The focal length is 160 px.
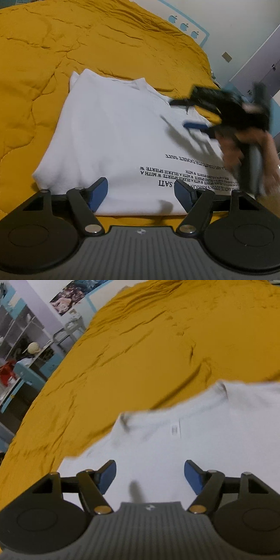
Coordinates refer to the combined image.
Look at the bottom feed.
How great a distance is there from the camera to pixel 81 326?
157.9 centimetres

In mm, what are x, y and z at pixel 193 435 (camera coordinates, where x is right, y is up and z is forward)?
(70, -20, 201)

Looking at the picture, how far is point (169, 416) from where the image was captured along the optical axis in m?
0.236

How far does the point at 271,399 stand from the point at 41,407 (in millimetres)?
715

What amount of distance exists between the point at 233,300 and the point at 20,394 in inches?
112.81

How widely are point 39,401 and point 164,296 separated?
1.125 m

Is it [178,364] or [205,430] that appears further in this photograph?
[178,364]

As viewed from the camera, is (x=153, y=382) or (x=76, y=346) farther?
(x=76, y=346)

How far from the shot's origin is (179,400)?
0.250 meters

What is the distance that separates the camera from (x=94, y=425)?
319 millimetres

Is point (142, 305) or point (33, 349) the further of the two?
point (33, 349)

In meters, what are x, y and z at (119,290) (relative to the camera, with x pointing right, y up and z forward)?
(-0.252, 1.375, 1.301)

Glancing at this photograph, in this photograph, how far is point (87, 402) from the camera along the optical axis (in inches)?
15.65

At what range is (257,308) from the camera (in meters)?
0.313

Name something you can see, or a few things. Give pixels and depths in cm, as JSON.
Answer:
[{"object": "bedspread", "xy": [174, 344], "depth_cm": 37.0}, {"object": "blue chair", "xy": [25, 370], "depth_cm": 92.3}, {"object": "shirt", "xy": [227, 447], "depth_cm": 16.6}]

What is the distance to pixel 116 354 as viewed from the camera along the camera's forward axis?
1.734ft

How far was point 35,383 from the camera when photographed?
1063mm

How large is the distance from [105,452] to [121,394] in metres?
0.137
